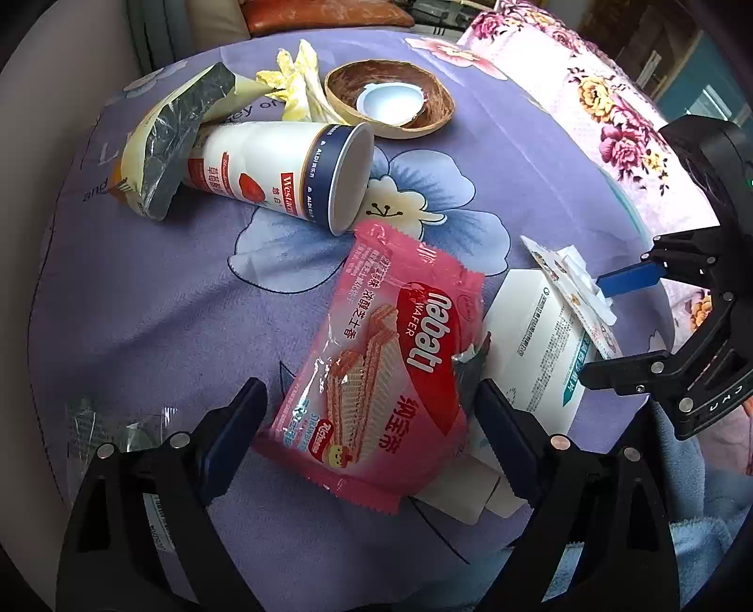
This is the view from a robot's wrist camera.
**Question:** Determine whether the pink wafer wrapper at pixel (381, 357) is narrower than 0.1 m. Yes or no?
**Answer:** yes

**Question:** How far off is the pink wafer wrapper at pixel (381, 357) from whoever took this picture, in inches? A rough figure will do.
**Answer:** 4 in

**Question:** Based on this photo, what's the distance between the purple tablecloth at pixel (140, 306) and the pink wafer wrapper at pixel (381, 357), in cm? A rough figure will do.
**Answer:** 13 cm

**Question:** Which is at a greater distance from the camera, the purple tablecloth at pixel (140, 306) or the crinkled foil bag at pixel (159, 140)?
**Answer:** the purple tablecloth

